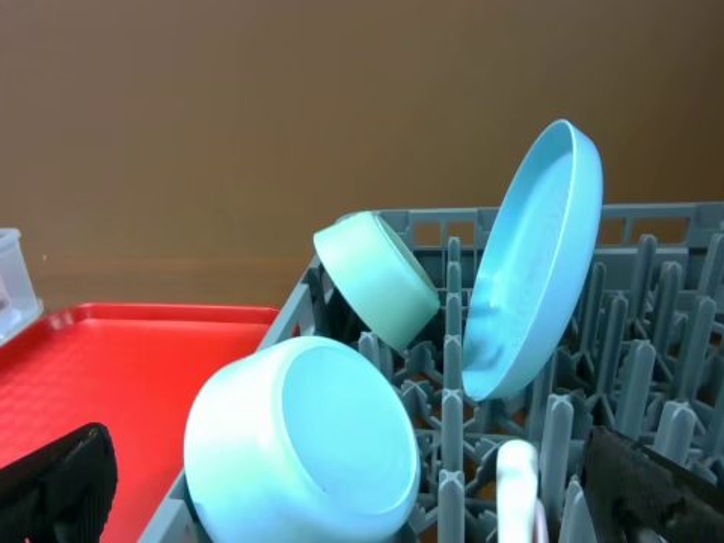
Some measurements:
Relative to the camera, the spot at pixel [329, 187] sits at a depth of 24.4 inches.
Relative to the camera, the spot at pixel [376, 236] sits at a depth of 13.9 inches.
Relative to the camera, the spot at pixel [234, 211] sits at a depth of 25.8 inches.
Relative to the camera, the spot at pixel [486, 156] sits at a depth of 22.6 inches.
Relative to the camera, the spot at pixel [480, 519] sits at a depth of 10.6 inches.
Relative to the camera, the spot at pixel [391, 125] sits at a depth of 22.7 inches.
